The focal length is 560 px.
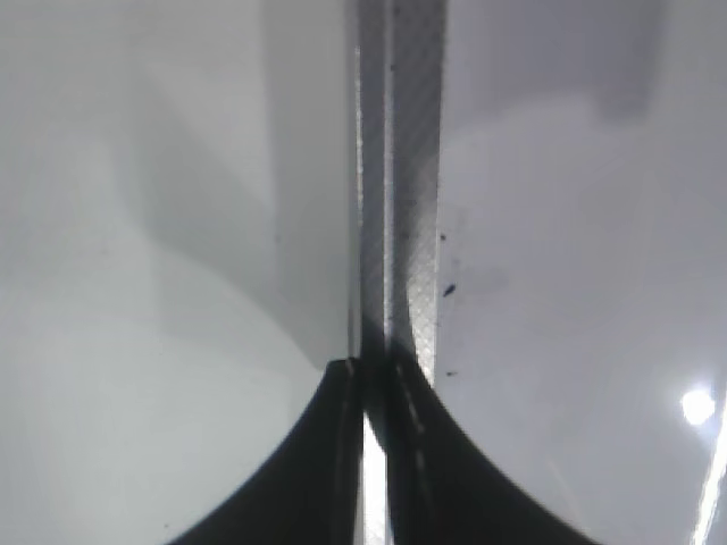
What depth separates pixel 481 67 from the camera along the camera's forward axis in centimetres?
10.4

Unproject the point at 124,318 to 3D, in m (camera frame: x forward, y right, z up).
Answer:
(0.120, -0.051, -0.014)

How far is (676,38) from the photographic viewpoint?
0.344ft

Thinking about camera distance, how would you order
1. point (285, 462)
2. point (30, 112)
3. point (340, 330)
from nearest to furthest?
point (285, 462)
point (30, 112)
point (340, 330)

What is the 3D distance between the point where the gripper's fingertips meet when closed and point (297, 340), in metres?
0.02

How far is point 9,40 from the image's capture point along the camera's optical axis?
0.323 feet

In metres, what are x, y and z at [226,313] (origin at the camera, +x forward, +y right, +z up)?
(0.121, -0.030, -0.013)

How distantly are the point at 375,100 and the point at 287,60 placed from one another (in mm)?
18

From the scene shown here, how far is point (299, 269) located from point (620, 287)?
0.07 metres

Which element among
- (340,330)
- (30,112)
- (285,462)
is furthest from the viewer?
(340,330)

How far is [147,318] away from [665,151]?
11.2 cm

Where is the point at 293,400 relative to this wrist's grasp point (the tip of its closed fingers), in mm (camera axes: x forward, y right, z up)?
(10, -19, 1)

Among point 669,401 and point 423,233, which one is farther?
point 669,401

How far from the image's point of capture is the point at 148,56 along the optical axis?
0.334 feet

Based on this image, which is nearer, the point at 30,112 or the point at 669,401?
the point at 30,112

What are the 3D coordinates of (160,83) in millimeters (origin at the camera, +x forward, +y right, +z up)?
(103, -37, 31)

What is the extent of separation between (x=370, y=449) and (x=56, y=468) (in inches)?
2.91

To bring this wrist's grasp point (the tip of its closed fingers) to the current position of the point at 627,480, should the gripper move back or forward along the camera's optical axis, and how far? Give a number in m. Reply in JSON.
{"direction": "forward", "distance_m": 0.023}

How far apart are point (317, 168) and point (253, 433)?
0.07 metres

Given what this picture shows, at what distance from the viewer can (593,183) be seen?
114mm

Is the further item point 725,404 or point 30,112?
point 725,404

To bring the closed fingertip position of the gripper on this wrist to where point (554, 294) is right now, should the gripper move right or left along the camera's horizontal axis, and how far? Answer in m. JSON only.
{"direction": "right", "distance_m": 0.039}

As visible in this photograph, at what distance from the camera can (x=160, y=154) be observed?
0.355 ft

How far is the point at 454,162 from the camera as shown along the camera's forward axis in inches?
4.30

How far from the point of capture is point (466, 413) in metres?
0.13

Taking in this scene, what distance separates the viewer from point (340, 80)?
0.11m

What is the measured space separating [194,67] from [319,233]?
3.9cm
